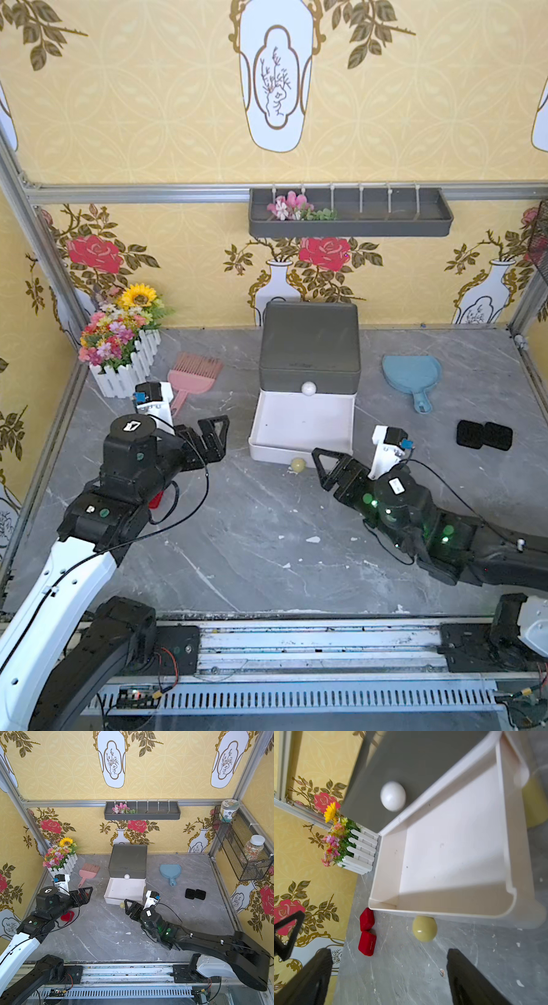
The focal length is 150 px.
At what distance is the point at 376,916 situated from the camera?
464 mm

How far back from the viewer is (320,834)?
0.708m

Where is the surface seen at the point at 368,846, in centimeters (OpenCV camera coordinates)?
(-17.6, -8.2, 61.0)

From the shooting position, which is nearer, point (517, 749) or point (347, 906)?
point (517, 749)

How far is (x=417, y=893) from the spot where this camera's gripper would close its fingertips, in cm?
14.9

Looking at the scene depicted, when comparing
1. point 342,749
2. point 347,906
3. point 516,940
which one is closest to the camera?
point 516,940

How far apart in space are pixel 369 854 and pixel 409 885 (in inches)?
15.46

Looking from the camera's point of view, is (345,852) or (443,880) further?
(345,852)

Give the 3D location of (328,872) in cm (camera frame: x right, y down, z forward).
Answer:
(-39.8, 2.2, 68.5)

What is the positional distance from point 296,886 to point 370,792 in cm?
59.8

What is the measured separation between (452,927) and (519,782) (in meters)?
0.201

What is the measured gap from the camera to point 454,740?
0.486 feet

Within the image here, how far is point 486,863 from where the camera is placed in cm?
17.9

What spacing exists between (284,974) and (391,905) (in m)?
0.557

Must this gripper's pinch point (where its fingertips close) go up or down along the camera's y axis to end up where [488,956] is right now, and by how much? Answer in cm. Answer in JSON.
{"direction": "down", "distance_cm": 5.9}

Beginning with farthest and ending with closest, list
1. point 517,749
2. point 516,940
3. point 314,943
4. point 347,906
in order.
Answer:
point 347,906 → point 314,943 → point 516,940 → point 517,749

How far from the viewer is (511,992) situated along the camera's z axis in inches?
7.72

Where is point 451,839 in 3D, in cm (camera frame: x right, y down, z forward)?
(5.1, -3.5, 21.4)

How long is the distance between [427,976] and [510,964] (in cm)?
13.4

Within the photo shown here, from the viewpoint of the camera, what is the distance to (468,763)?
0.537ft

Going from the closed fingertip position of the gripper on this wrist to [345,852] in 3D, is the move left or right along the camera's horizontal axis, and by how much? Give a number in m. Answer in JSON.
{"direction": "left", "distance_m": 0.233}

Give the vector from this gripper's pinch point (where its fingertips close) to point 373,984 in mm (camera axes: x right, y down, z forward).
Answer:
(-80, 221, 282)

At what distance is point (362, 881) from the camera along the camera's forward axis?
2.058ft

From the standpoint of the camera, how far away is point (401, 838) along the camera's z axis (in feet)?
0.943

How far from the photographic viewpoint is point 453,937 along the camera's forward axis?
0.265 metres

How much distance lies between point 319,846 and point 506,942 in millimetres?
760
